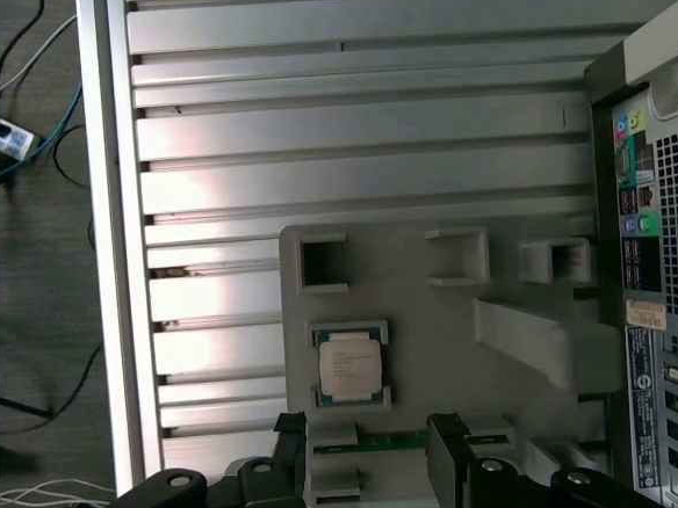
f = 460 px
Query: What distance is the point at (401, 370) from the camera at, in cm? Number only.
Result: 33.7
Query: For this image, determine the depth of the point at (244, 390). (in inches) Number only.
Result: 13.4
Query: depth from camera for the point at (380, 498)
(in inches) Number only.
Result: 13.3
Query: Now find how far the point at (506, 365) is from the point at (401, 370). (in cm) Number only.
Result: 7.9
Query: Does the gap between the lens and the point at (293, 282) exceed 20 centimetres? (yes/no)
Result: yes
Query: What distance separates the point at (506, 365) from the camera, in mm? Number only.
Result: 339
